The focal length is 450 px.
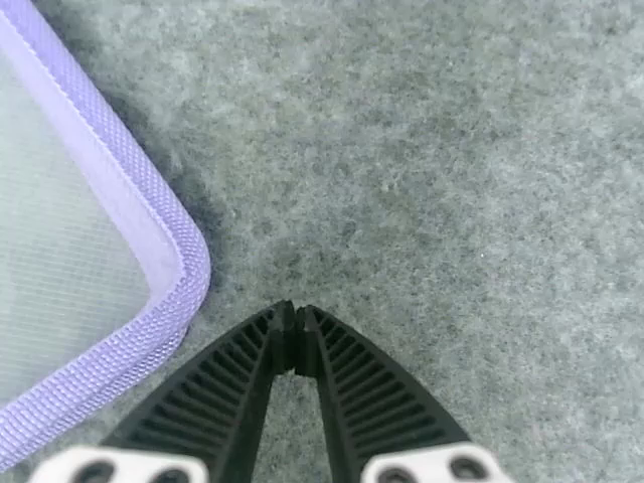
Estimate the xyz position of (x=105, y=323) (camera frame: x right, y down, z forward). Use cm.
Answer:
(-6.7, 2.4, 13.5)

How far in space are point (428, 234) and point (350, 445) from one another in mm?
77

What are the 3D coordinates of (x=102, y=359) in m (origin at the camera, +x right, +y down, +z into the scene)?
(-0.056, 0.029, 0.111)

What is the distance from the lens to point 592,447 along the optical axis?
134 millimetres

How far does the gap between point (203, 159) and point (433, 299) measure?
8.4 centimetres

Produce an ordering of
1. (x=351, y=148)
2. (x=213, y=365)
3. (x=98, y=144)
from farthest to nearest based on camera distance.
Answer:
(x=351, y=148), (x=98, y=144), (x=213, y=365)

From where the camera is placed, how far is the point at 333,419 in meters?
0.091

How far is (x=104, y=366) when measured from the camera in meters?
0.111

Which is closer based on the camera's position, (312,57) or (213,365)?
(213,365)

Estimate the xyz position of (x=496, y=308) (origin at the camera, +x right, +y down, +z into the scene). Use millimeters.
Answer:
(51, 20, 139)

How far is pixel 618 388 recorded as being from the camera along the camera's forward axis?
0.137 m

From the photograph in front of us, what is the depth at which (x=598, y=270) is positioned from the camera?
0.142 metres

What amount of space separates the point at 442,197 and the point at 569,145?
4.5 centimetres

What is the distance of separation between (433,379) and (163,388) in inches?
3.10

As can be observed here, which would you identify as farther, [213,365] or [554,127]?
[554,127]

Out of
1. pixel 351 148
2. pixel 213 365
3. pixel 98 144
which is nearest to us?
pixel 213 365

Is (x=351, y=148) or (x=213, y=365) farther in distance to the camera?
(x=351, y=148)

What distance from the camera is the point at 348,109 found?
5.79 inches

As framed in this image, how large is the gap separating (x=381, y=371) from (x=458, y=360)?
1.81 inches

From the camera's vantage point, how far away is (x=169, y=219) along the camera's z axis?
0.404 feet

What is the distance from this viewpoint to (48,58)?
12.8 centimetres

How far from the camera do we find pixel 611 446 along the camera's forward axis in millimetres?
135
